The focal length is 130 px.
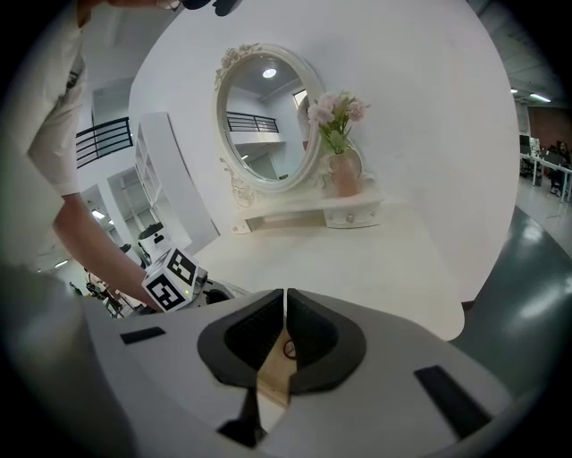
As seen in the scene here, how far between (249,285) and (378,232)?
0.392 meters

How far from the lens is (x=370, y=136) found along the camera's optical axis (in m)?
0.342

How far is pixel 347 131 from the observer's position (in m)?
0.300

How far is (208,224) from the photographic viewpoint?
1.097 m

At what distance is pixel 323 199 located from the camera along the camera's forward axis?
472mm

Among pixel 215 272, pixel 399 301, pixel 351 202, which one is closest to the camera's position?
pixel 399 301

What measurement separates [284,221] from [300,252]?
0.277 metres

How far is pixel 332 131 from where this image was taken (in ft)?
0.956

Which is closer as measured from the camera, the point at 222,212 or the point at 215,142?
the point at 215,142

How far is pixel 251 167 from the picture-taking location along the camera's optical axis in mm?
636

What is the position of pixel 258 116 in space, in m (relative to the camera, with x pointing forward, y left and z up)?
(0.481, 0.123, 0.475)

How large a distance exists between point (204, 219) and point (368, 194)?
1.191m

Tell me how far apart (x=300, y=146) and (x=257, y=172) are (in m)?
0.255

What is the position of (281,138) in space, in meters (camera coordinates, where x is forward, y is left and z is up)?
(0.496, 0.025, 0.365)

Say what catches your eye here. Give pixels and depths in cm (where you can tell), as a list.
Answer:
- tabletop [357, 264]: 28.5 cm
- oval mirror [268, 115]
- small shelf [308, 215]: 58.5 cm

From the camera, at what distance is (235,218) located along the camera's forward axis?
26.43 inches

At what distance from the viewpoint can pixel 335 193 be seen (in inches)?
18.10

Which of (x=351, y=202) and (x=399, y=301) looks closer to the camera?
(x=399, y=301)
